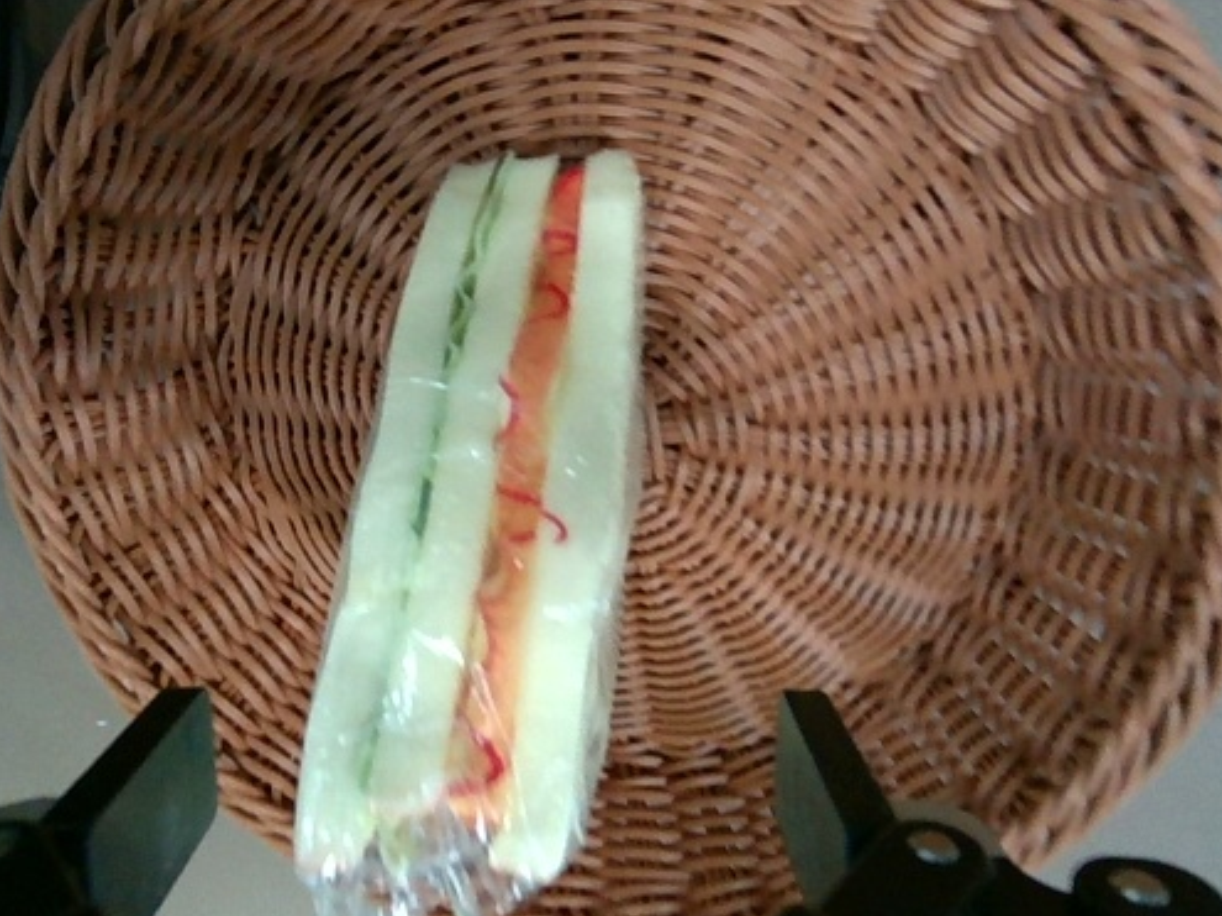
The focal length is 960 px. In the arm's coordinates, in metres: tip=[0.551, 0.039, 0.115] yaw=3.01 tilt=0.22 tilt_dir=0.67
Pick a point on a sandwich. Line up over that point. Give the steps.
Sandwich: pixel (480, 544)
Where the gripper would land: (512, 675)
Offset right in the image ≈ -0.009 m
Offset up in the image ≈ 0.017 m
Image right, in the arm's axes = (cos(yaw), sin(yaw)) = (cos(3.01), sin(3.01)) = (-0.991, 0.131)
Image up, in the arm's axes = (-sin(yaw), cos(yaw)) = (-0.131, -0.991)
Move = offset right × image right + offset up × image up = -0.009 × (-0.991, 0.131) + 0.017 × (-0.131, -0.991) = (0.007, -0.018) m
Goal = tip + move = (0.551, 0.039) + (0.007, -0.018) = (0.558, 0.021) m
Distance to move = √(0.007² + (-0.018)²) = 0.019 m
Lined up to begin with (within 0.02 m)? 0.019 < 0.02, so yes
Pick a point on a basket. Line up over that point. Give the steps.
Basket: pixel (964, 285)
Where the gripper would land: (512, 675)
Offset right in the image ≈ 0.092 m
Offset up in the image ≈ 0.052 m
Image right, in the arm's axes = (cos(yaw), sin(yaw)) = (cos(3.01), sin(3.01)) = (-0.991, 0.131)
Image up, in the arm's axes = (-sin(yaw), cos(yaw)) = (-0.131, -0.991)
Move = offset right × image right + offset up × image up = 0.092 × (-0.991, 0.131) + 0.052 × (-0.131, -0.991) = (-0.098, -0.039) m
Goal = tip + move = (0.551, 0.039) + (-0.098, -0.039) = (0.453, 0.000) m
Distance to move = √((-0.098)² + (-0.039)²) = 0.105 m
Lined up to begin with (within 0.02 m)? 0.105 ≥ 0.02, so no
